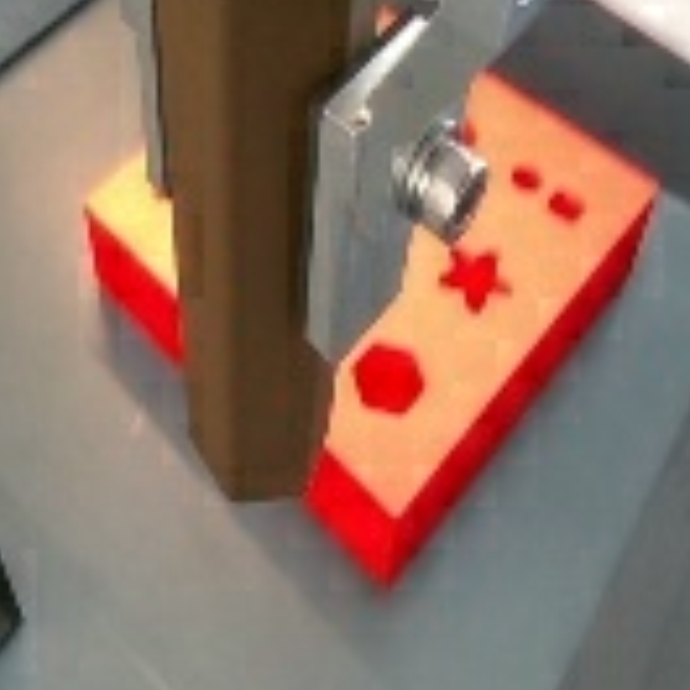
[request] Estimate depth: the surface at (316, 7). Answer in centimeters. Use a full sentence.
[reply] From where the picture was taken, the surface at (316, 7) is about 11.0 centimeters away.
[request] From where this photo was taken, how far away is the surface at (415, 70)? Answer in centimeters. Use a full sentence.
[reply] From where the picture was taken, the surface at (415, 70) is about 11.0 centimeters away.
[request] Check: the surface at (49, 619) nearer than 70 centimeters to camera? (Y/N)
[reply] Y
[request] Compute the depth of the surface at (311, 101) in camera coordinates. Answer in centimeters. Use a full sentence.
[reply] From the viewpoint of this photo, the surface at (311, 101) is 11.9 centimeters away.
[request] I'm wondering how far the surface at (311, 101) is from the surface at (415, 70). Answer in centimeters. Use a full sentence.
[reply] As the crow flies, the surface at (415, 70) to the surface at (311, 101) is 1.7 centimeters.
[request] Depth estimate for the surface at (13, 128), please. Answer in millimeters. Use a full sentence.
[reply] Seen from the camera, the surface at (13, 128) lies at a depth of 561 millimeters.
